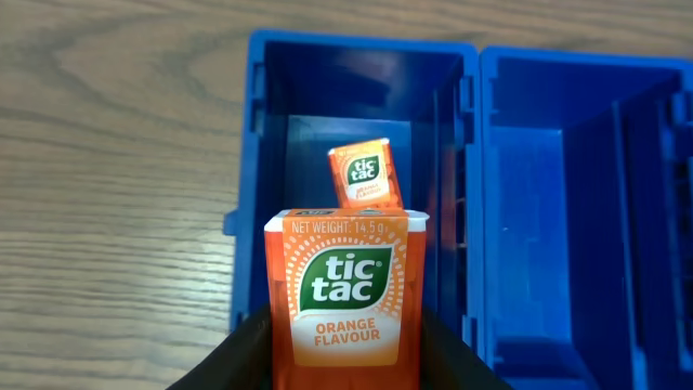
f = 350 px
(1) How close are the fingertips to the orange candy box at (347,298), distance-wise? Measure in inches. Leave out the unit.
Solution: 1.0
